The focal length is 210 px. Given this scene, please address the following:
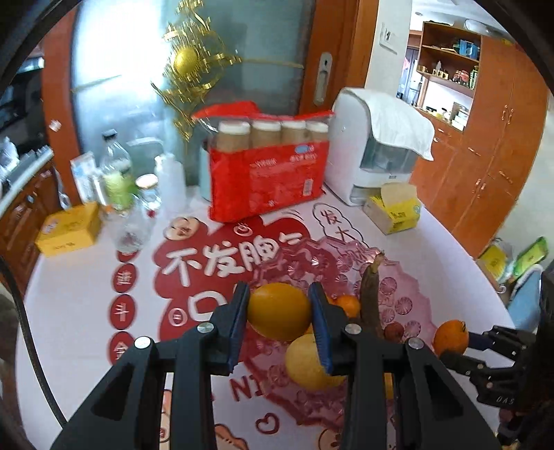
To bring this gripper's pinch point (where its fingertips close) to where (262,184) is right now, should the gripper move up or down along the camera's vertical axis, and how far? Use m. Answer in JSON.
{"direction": "up", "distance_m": 0.134}

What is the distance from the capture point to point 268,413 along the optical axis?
193 millimetres

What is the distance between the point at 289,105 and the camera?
1.638 ft

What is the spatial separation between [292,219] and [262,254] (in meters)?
0.123

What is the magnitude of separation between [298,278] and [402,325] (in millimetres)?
173

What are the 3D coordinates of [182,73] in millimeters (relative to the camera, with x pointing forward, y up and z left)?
(345, 365, 211)

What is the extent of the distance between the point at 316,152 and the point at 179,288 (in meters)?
0.384

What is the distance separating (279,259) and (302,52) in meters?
0.515

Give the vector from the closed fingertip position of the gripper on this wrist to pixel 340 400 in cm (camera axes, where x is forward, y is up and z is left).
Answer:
(5.1, -15.5, -7.5)

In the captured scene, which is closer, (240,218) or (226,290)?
(226,290)

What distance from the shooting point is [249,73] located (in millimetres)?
407

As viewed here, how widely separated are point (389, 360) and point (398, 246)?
0.456 m

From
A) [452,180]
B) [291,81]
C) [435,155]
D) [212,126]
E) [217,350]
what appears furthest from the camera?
[435,155]

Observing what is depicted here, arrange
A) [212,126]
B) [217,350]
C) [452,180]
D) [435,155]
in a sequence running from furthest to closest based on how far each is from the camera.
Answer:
[435,155]
[452,180]
[212,126]
[217,350]

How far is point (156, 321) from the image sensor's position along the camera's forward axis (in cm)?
26.0

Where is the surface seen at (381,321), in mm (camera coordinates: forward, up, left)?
(285, -135, -166)

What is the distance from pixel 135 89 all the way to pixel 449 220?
219.5 cm

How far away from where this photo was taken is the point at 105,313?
9.64 inches

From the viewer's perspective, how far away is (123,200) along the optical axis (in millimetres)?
373

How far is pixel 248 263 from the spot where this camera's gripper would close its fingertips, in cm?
24.1

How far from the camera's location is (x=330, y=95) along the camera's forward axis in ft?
1.603

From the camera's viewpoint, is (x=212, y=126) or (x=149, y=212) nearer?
(x=212, y=126)

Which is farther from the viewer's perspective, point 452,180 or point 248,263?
point 452,180

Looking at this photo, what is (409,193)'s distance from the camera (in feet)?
1.565

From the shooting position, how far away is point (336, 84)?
0.464 m

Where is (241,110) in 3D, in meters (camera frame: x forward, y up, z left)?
(0.340, 0.229, 0.062)

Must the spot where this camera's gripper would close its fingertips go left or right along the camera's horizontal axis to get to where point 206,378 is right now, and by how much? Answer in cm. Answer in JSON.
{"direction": "left", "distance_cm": 2.2}
